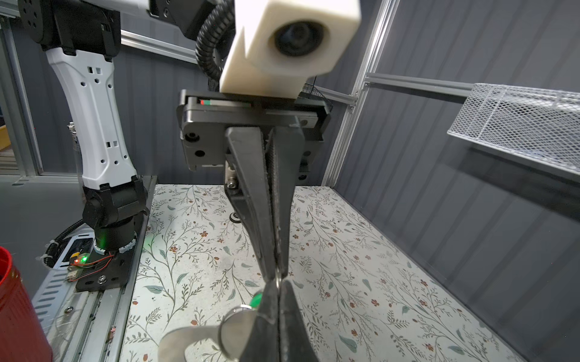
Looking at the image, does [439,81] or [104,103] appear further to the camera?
[439,81]

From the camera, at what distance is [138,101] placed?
1.969 feet

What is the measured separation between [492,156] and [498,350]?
1.298ft

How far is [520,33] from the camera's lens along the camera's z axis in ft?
1.509

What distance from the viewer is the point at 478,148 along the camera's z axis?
51.8cm

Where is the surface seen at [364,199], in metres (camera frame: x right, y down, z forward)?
(0.353, 0.089, 0.839)

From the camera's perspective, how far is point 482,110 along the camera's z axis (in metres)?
0.422

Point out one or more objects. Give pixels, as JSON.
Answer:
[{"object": "keyring", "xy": [188, 340]}]

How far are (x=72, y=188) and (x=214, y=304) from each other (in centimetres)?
50.8

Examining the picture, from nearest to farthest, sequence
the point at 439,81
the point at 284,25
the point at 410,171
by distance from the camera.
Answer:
the point at 284,25 < the point at 439,81 < the point at 410,171

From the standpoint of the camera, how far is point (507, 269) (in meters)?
0.466

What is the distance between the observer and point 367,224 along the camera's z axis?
0.738 meters

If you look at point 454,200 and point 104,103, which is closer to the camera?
point 104,103

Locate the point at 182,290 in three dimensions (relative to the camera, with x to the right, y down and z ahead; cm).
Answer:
(-17.9, 20.0, 37.8)

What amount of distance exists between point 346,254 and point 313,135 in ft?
1.648

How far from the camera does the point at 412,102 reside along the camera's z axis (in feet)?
2.208

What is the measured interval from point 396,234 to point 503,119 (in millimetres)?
431

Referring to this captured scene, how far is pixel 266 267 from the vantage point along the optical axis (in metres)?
0.106
